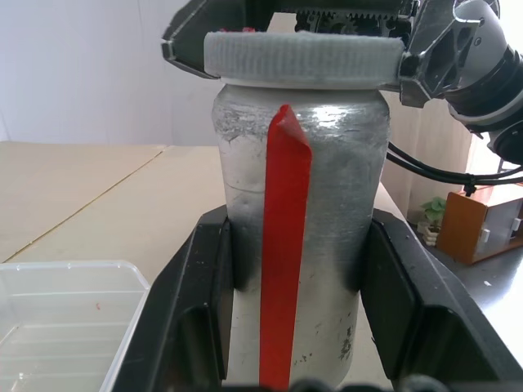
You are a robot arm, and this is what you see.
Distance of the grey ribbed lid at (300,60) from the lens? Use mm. About 60 mm from the camera.
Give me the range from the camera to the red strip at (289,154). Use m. The depth is 0.064 m.
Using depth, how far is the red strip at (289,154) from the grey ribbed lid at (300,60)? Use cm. roughly 1.8 cm
